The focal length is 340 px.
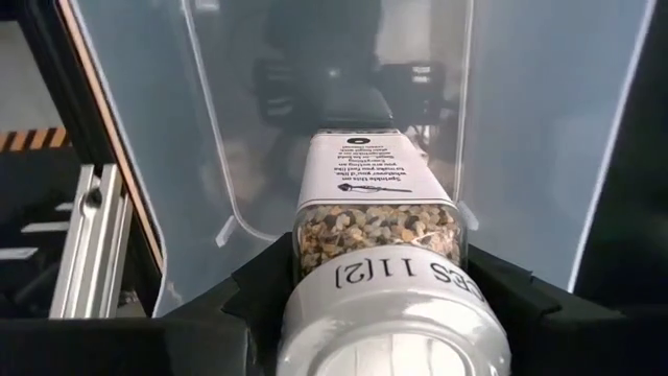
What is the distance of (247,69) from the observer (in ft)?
0.532

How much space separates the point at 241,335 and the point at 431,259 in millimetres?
41

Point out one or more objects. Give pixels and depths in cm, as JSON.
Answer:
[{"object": "white-lidded jar", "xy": [378, 226], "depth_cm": 8.3}]

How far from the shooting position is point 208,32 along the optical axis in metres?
0.155

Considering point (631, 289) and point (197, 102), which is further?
point (631, 289)

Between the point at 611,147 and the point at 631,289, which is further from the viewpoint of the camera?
the point at 631,289

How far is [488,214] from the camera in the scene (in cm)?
19.5

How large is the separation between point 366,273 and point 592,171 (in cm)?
17.7

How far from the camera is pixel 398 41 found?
155mm

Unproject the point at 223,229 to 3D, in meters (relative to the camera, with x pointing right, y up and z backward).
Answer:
(-0.062, -0.021, -0.189)

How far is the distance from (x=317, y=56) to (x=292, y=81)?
0.017m

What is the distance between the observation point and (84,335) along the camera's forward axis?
0.036 m

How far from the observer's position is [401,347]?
6.3 centimetres

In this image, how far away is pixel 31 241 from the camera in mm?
291

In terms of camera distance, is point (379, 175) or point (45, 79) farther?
point (45, 79)

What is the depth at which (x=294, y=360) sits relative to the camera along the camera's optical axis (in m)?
0.064

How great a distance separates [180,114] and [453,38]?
0.449 feet

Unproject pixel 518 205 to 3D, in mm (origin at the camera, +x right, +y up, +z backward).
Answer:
(104, -8, -192)
